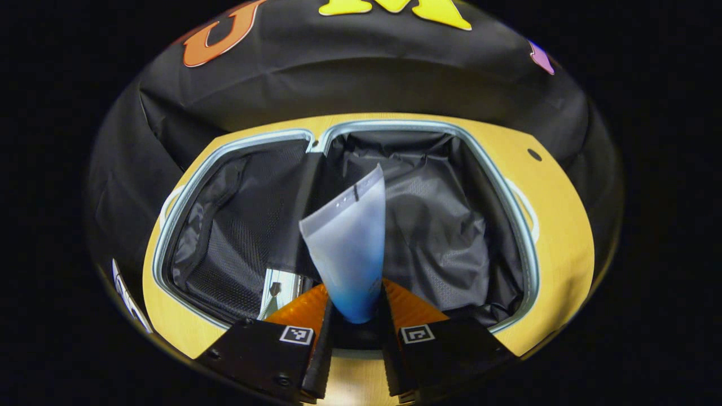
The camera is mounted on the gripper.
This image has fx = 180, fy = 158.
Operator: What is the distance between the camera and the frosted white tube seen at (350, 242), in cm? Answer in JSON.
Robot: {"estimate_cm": 6.9}
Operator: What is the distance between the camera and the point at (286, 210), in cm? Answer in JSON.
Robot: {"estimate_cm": 16.3}
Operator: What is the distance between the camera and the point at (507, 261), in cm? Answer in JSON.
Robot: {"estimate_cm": 13.4}
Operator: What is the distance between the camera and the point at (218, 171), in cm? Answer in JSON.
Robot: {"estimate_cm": 24.8}
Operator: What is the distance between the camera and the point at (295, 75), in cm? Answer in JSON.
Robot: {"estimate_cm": 28.9}
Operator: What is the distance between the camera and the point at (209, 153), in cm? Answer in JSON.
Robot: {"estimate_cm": 36.5}
